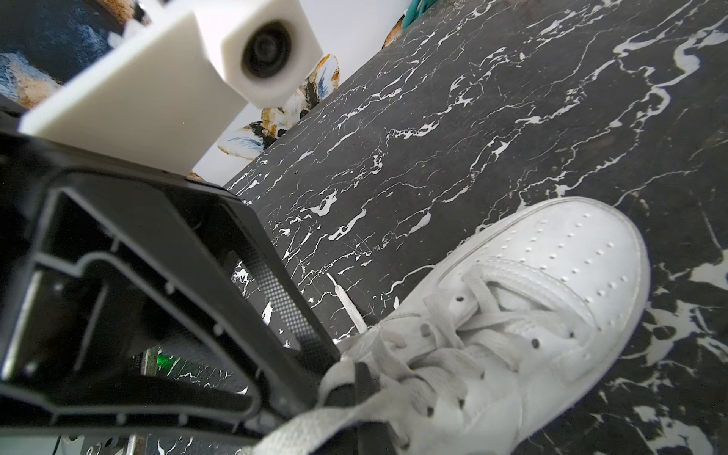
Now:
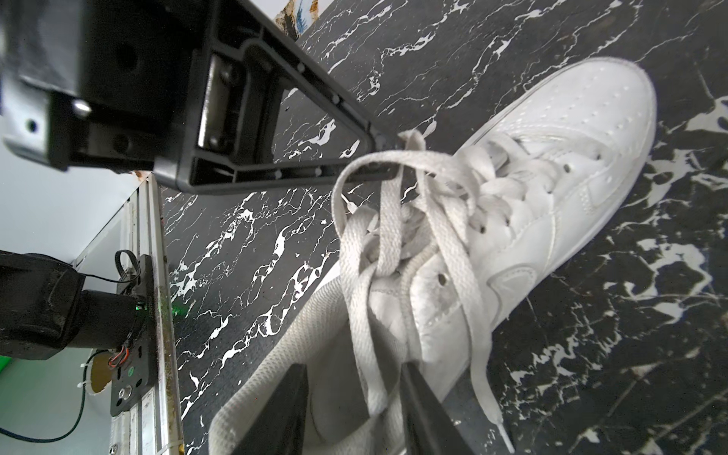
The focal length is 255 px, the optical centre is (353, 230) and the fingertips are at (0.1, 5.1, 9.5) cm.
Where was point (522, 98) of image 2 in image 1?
[507, 224]
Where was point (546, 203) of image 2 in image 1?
[509, 383]
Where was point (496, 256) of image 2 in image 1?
[445, 445]
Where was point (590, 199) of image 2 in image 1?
[566, 375]
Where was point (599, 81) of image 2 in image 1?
[583, 230]
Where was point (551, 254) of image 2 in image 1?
[522, 429]
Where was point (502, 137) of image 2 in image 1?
[475, 279]
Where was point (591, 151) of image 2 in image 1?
[562, 330]
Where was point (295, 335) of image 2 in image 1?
out of view
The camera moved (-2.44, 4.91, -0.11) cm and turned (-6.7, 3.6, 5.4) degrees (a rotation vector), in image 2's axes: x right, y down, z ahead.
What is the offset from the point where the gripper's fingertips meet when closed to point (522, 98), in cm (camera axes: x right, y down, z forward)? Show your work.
Match in image 1: (507, 224)
Lens distortion: small, but non-square pixels can throw off triangulation
Estimated depth ≈ 16.6 cm
Right of the camera ≈ 11.1 cm
Down from the camera ≈ -8.0 cm
From the fingertips = (right, down, depth) − fingertips = (11.1, -8.0, 16.6) − (0.1, 5.1, 9.5) = (11.0, -13.1, 7.1) cm
Between the fingers? no
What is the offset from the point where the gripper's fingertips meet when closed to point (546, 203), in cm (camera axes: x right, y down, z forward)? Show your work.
Match in image 1: (509, 383)
Lens distortion: small, but non-square pixels can throw off triangulation
Estimated depth ≈ 11.1 cm
Right of the camera = (x − centre x) × depth ÷ focal length = (546 − 353) × 11.1 ÷ 255 = 8.4 cm
Down from the camera = (y − centre y) × depth ÷ focal length = (203 − 230) × 11.1 ÷ 255 = -1.2 cm
From the fingertips = (right, down, depth) − fingertips = (8.4, -1.2, 11.1) − (0.1, 5.1, 9.5) = (8.3, -6.3, 1.6) cm
Between the fingers? no
